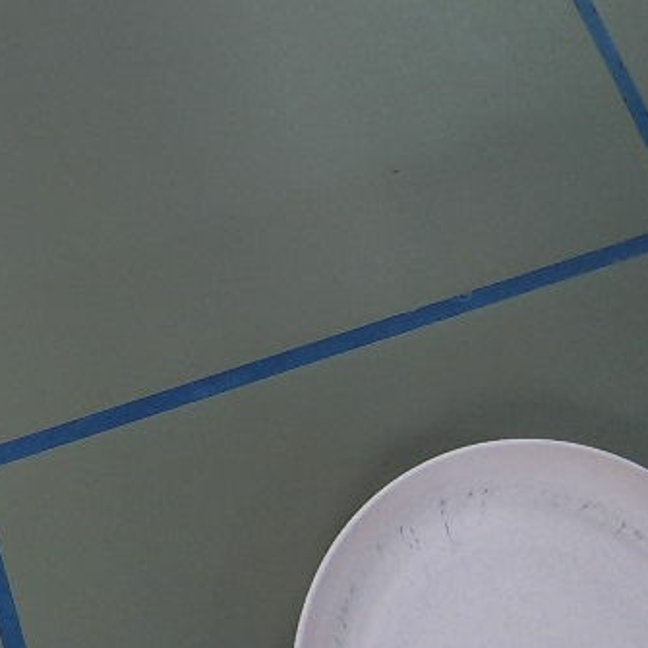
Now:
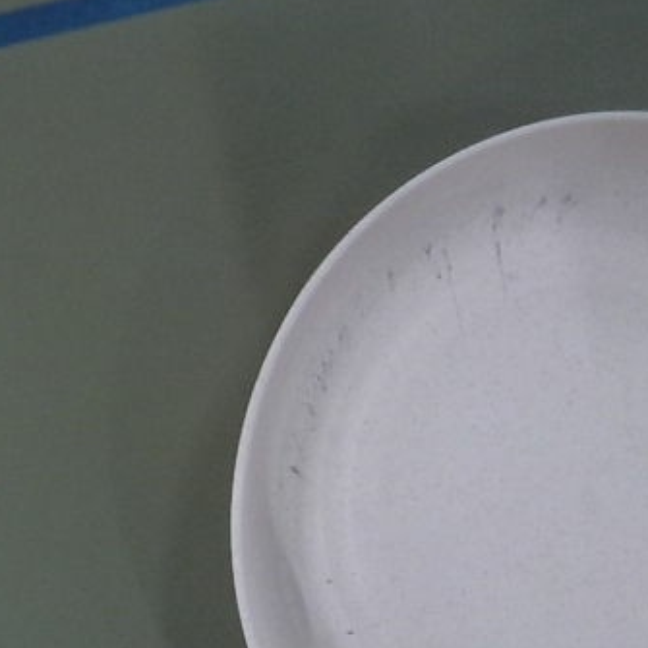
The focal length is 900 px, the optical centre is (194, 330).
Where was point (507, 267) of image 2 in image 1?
[454, 538]
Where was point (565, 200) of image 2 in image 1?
[485, 492]
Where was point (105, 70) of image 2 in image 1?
[193, 432]
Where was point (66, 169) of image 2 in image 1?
[173, 493]
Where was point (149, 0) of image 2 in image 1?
[217, 389]
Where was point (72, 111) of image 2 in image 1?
[175, 458]
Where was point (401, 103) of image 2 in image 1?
[375, 437]
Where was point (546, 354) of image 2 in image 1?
[488, 594]
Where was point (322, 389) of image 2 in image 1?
[343, 626]
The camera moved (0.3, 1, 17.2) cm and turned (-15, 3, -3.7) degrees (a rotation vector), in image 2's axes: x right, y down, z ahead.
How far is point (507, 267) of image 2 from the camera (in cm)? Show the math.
In image 1: (454, 538)
Lens distortion: small
With the camera's turn undone = (454, 538) rotated by (15, -3, 3.7) degrees = (391, 312)
Disparity in x = 391 - 507 = -116 px
Pixels from centre = 391 - 194 = 197 px
Depth = (focal length * move right - pixels from centre * move ahead) / disparity = (900 * 0.3 - 197 * 17.2) / (-116) = (270 - 3388.4) / (-116) = -3118.4 / (-116) = 26.9 cm
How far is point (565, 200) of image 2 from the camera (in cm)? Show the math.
In image 1: (485, 492)
Lens distortion: small
With the camera's turn undone = (485, 492) rotated by (15, -3, 3.7) degrees = (427, 270)
Disparity in x = 427 - 565 = -138 px
Pixels from centre = 427 - 194 = 233 px
Depth = (focal length * move right - pixels from centre * move ahead) / disparity = (900 * 0.3 - 233 * 17.2) / (-138) = (270 - 4007.6) / (-138) = -3737.6 / (-138) = 27.1 cm
